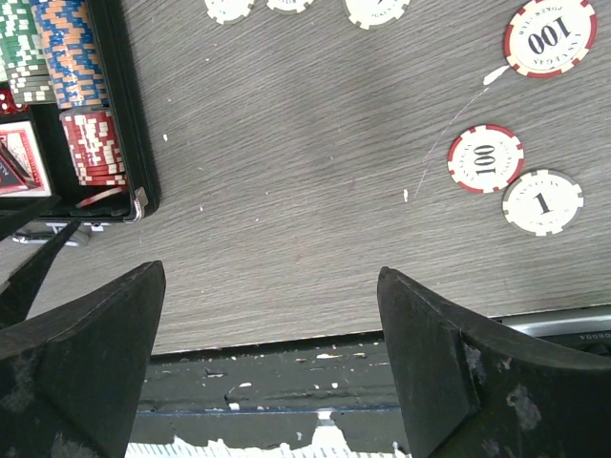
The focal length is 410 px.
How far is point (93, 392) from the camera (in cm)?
9.5
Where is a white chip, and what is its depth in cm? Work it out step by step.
Position in the image: (542, 204)
Opposite edges: (519, 179), (565, 225)
Apparent span = √((565 − 519)² + (225 − 179)²) = 65 px
Physical span ≈ 3.8 cm
Distance from the camera = focal length × physical span / apparent span = 410 × 3.8 / 65 = 24.0 cm
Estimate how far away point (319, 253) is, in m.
0.307
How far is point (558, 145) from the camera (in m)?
0.226
